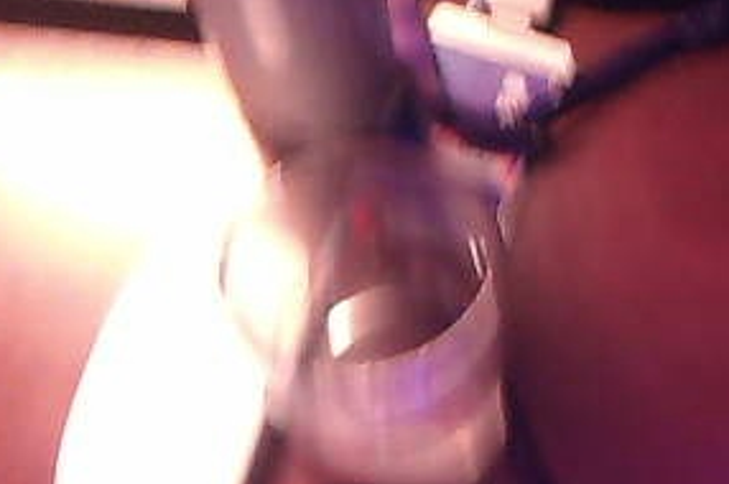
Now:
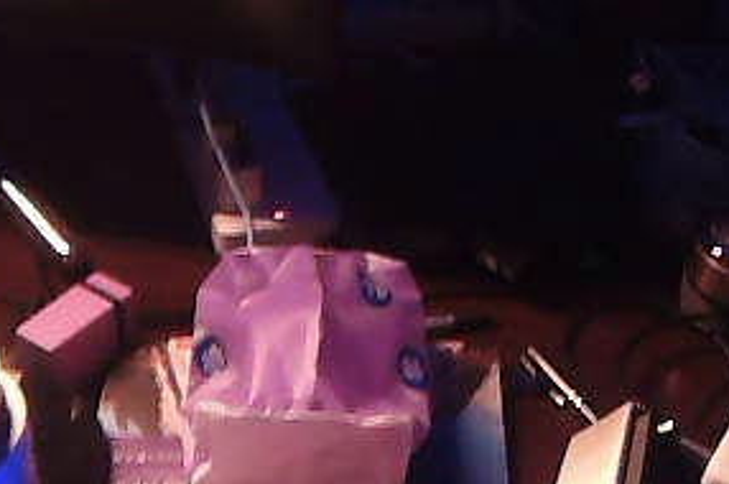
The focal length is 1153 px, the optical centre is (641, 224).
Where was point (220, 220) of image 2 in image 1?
out of view
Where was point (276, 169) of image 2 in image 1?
out of view
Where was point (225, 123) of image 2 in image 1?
out of view
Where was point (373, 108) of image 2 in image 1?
out of view
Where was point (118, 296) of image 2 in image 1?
out of view
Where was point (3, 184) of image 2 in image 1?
out of view
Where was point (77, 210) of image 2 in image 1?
out of view
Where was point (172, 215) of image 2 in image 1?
out of view
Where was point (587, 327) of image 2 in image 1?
out of view
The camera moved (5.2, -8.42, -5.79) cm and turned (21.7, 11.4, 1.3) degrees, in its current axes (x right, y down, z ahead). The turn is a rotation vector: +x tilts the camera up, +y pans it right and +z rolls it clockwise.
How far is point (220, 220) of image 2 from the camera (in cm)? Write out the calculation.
Same point in image 1: out of view, so can't triangulate
Depth: about 70.2 cm
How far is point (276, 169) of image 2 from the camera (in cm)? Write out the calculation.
Same point in image 1: out of view, so can't triangulate
Depth: about 74.8 cm
